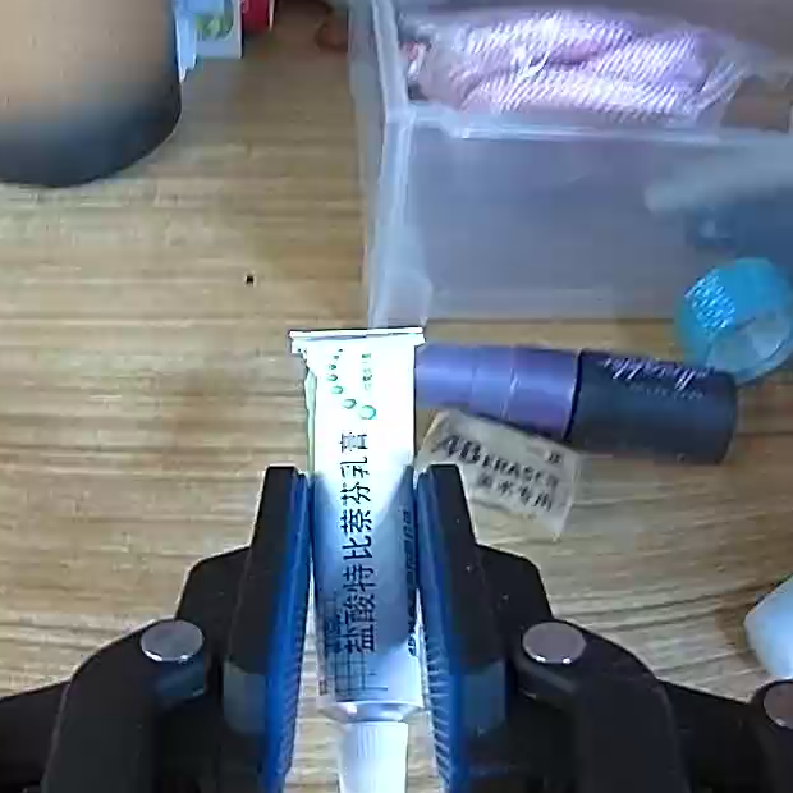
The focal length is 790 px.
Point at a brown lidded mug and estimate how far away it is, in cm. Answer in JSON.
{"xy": [49, 7], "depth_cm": 21.3}
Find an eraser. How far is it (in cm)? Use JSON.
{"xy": [503, 473], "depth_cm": 18.6}
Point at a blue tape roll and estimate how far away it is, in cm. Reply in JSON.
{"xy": [739, 320], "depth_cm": 19.8}
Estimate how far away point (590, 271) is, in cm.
21.9
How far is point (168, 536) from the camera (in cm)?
18.0
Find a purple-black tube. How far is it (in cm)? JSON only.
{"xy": [580, 397], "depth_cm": 18.9}
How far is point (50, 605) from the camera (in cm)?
16.4
